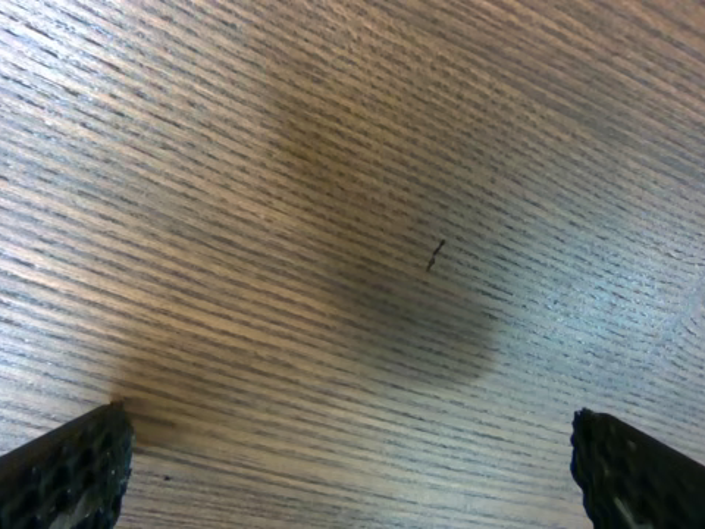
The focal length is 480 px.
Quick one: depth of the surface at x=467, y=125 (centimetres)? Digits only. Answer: 9.2
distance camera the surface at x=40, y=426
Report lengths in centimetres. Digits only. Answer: 9.7
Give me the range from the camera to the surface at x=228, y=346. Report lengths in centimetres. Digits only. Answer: 9.8
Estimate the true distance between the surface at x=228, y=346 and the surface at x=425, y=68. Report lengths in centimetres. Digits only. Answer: 6.6
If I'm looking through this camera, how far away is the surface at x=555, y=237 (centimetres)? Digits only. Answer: 10.3
